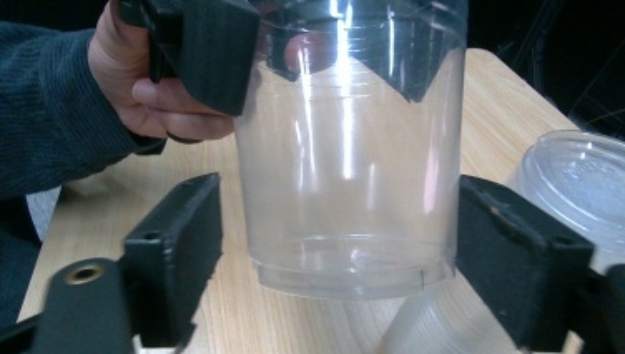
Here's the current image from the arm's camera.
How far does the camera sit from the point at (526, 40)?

~131.3 centimetres

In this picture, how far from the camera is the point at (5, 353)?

~5.9 centimetres

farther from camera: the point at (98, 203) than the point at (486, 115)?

nope

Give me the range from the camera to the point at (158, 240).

~6.9 centimetres

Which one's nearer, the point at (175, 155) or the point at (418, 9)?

the point at (418, 9)

